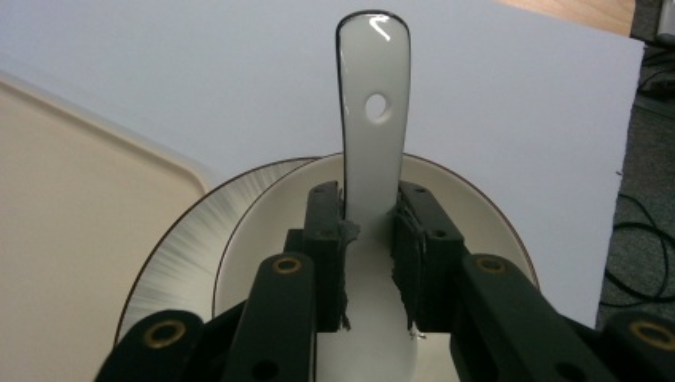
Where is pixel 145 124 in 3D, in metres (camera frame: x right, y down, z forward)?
(-0.135, -0.046, 0.243)

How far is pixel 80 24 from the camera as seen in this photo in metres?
0.285

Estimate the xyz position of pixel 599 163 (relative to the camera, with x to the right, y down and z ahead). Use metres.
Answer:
(0.173, -0.018, 0.226)

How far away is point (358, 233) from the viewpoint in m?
0.093

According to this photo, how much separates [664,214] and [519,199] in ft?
3.579

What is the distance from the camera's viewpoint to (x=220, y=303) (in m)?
0.118

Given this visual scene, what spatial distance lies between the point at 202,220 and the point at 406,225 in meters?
0.135

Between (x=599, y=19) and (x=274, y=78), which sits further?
(x=599, y=19)

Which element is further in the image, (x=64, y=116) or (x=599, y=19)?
(x=599, y=19)

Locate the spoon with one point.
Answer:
[371, 120]

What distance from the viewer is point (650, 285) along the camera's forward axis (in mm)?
888

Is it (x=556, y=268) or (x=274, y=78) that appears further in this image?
(x=274, y=78)

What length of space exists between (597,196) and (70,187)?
0.337 meters

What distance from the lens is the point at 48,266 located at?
20.1 cm

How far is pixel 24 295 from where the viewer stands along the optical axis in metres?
0.194

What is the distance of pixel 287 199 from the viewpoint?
143 millimetres

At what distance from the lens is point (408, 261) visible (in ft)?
0.271

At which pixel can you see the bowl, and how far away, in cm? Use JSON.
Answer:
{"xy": [263, 231], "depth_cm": 13.8}

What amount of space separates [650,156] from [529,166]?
3.766 feet
